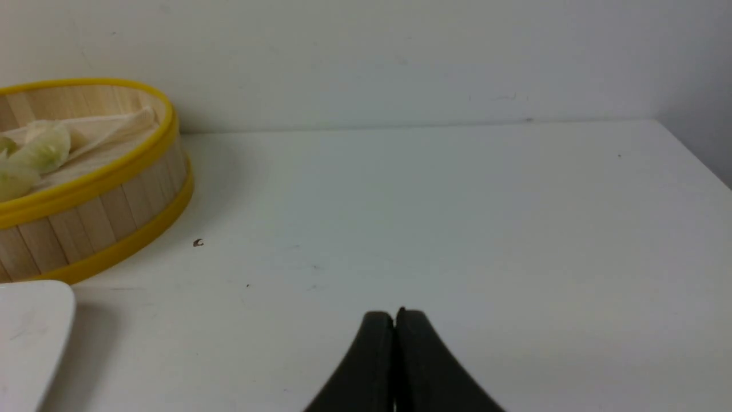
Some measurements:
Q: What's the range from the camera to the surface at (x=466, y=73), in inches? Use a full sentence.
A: The range from the camera to the surface at (x=466, y=73) is 20.2 inches.
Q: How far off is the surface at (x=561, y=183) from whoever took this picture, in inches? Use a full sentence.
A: The range from the camera to the surface at (x=561, y=183) is 17.8 inches.
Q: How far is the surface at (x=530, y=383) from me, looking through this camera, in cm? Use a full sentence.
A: The distance from the camera to the surface at (x=530, y=383) is 29.1 centimeters.
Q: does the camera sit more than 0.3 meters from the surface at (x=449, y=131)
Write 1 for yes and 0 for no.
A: 1
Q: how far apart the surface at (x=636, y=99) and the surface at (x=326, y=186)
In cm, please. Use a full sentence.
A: The segment joining the surface at (x=636, y=99) and the surface at (x=326, y=186) has a length of 33.2 centimeters.
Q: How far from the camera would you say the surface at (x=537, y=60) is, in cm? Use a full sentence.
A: In this image, the depth of the surface at (x=537, y=60) is roughly 50.4 centimeters.
